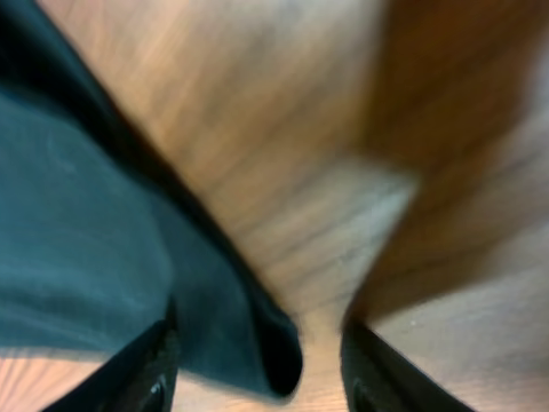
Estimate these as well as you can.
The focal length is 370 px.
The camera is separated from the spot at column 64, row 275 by 0.102 meters.
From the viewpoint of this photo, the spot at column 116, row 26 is 0.055 meters away.
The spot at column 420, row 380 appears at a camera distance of 0.063 meters.
